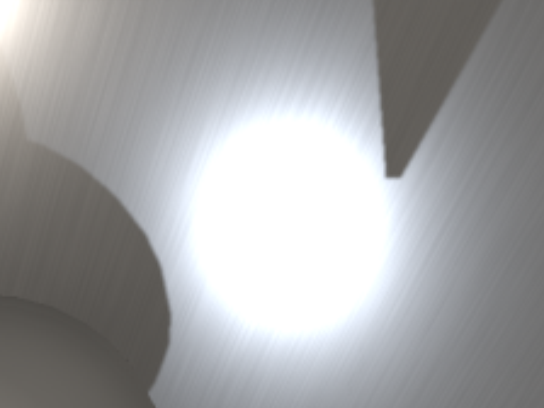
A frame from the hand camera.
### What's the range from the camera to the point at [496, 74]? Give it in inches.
Approximately 5.5 in

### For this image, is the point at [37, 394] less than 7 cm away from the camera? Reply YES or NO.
NO

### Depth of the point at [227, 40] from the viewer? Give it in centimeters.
Approximately 13.6 cm

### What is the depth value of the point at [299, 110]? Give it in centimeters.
Approximately 14.2 cm

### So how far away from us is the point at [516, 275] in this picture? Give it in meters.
Approximately 0.156 m

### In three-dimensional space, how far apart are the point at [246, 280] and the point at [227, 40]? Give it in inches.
Approximately 1.9 in

